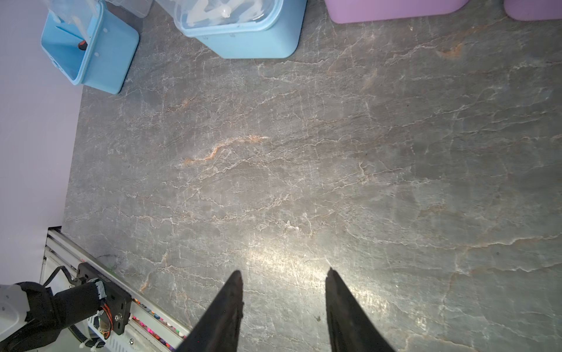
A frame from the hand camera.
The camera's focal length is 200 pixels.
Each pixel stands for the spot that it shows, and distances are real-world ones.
The straight-line distance between point (49,100) and point (361,14) is 721 mm.
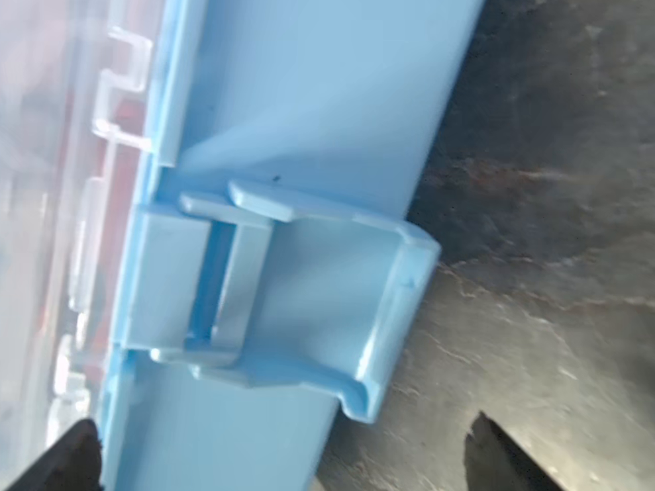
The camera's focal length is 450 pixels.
The straight-line distance between point (457,0) and point (371,111) is 30 mm.
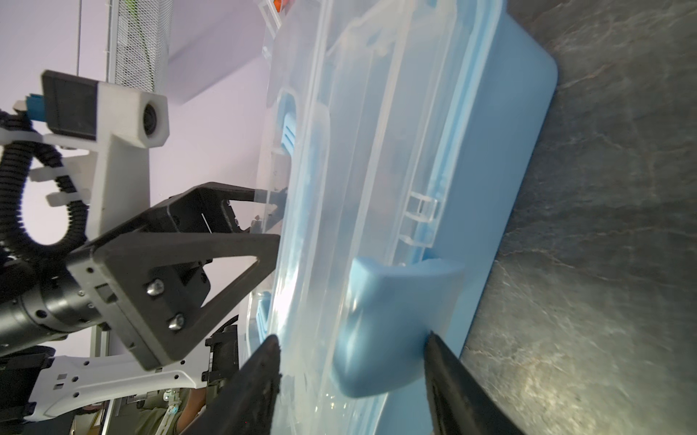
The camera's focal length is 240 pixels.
The straight-line distance between point (628,70) and point (406,378) is 152 mm.
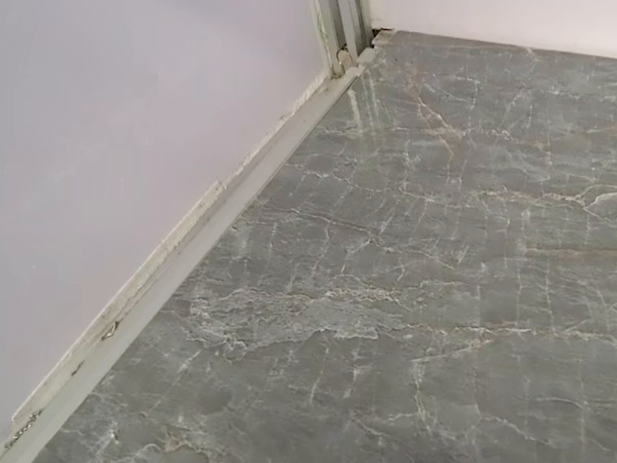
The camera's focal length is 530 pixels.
The straight-line distance between point (600,332) and point (168,194) is 269 mm.
